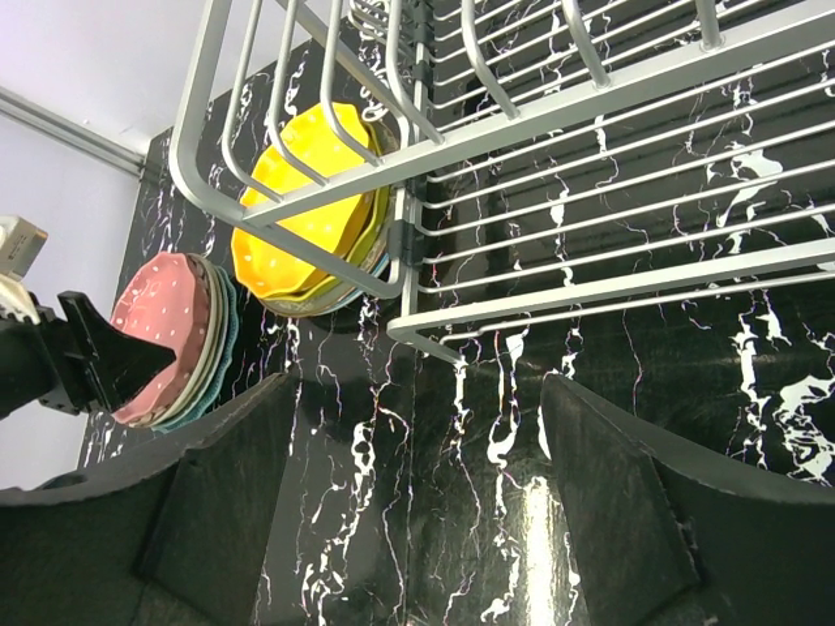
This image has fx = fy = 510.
- The dish rack near [505, 110] sideways from the fingers: how far (centimetres)? Answer in JSON. Count left as positive.
- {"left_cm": -2.8}
- How far ahead of the fingertips, in the direction they point, is the dish rack near [505, 110] (centimetres)? Answer in JSON.
- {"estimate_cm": 7.4}
